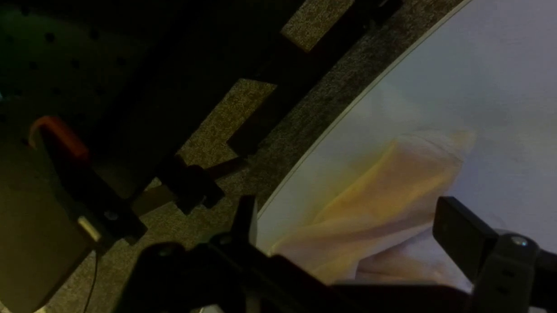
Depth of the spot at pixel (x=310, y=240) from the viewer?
0.216 metres
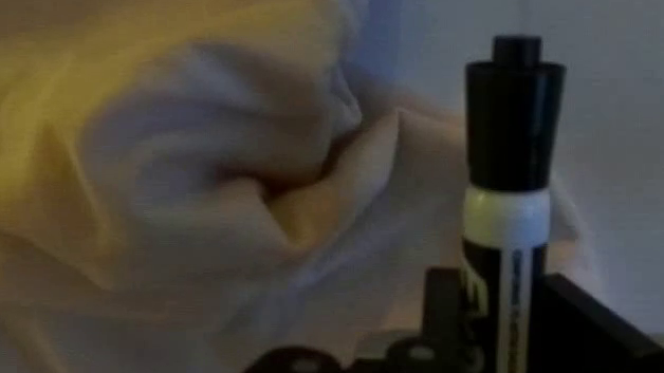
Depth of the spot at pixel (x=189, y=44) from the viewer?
0.161 metres
